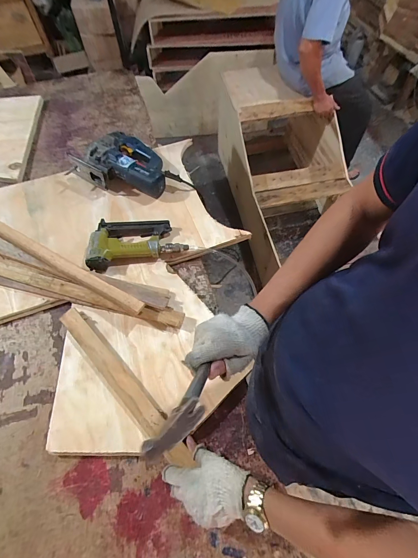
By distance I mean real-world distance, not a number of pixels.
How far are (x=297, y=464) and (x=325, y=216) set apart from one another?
356mm

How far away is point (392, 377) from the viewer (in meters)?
0.243

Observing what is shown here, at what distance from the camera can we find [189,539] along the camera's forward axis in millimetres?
480

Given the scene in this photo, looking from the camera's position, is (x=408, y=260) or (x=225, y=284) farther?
(x=225, y=284)

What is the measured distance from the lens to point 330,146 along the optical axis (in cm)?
144.3

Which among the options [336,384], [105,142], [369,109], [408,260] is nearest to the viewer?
[408,260]

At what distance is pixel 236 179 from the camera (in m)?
1.685

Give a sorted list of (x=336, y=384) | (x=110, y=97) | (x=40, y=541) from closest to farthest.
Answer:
(x=336, y=384), (x=40, y=541), (x=110, y=97)

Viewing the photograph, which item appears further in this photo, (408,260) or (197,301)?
(197,301)

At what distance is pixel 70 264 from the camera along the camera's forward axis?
68.3 cm

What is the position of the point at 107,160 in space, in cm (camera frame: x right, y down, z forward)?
(-27.5, -32.3, 78.2)

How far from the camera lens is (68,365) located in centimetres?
59.6

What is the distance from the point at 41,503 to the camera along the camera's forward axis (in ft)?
1.645

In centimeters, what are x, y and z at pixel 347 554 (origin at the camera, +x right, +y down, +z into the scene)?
(15.7, 31.1, 32.4)

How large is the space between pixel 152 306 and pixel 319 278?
1.147 ft

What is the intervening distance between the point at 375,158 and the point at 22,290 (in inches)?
78.53

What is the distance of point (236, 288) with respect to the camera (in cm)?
152.2

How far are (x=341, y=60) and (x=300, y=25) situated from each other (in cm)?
32.0

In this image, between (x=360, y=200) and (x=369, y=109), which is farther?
(x=369, y=109)

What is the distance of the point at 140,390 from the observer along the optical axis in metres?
0.564

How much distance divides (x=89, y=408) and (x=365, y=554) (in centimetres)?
47.1

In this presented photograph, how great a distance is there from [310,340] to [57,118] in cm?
110.9

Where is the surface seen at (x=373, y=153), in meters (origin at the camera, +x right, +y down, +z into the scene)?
(1.032, -0.783, 1.798)
